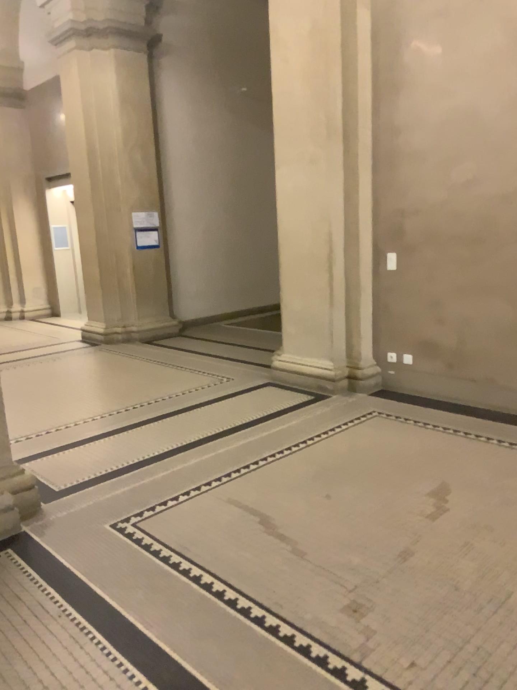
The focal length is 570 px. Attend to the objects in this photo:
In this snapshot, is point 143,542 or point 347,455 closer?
point 143,542

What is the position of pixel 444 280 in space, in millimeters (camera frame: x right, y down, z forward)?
(1531, -467, 4641)

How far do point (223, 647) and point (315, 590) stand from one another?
47cm

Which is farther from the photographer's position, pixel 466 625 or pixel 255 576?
pixel 255 576

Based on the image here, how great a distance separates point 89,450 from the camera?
13.1 ft

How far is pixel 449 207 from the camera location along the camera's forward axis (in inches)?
177

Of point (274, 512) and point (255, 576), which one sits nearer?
point (255, 576)

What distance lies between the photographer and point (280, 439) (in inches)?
159

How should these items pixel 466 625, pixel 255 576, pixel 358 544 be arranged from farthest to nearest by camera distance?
pixel 358 544 → pixel 255 576 → pixel 466 625

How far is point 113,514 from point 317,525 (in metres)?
1.11

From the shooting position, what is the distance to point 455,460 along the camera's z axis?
11.6 ft

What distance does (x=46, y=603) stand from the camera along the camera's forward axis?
92.4 inches

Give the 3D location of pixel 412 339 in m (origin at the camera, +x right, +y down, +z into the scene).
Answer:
(1.36, 0.02, 4.98)

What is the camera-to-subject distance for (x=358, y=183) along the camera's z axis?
485 cm

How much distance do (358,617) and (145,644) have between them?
81 centimetres

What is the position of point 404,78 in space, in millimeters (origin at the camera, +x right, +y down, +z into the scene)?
(1185, -2094, 4582)

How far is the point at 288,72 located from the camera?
15.8 ft

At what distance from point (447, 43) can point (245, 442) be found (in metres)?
3.35

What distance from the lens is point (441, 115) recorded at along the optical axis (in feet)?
14.5

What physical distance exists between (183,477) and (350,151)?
3072 millimetres

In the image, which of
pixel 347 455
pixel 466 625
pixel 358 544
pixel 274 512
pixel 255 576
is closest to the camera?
pixel 466 625

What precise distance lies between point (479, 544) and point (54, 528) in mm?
2126

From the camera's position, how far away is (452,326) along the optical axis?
4.66 m
